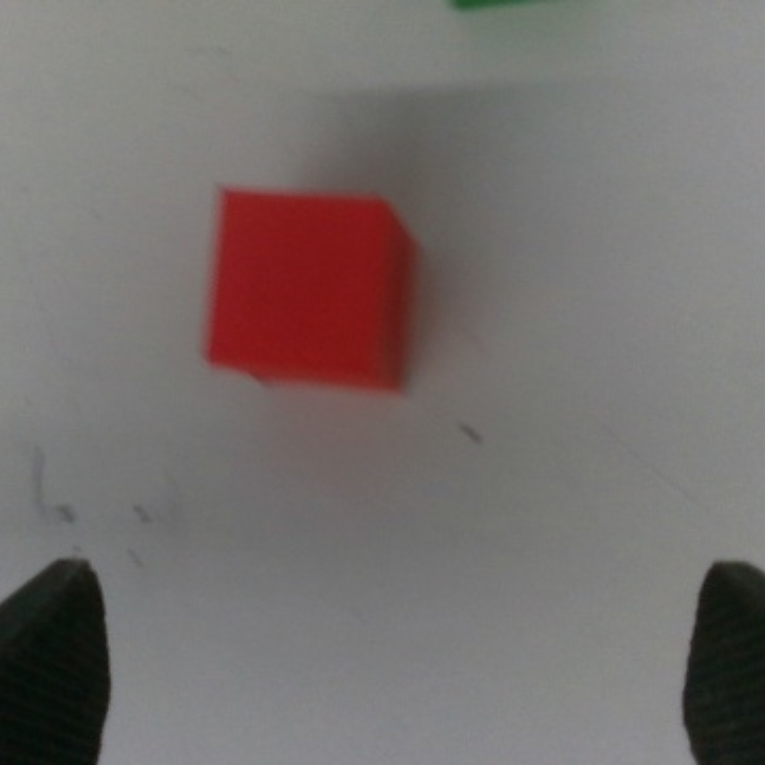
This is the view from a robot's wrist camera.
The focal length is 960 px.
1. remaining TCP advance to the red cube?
That'd be 15.7 cm.
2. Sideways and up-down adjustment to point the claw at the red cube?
Shift 1.3 cm to the left and 1.5 cm up.
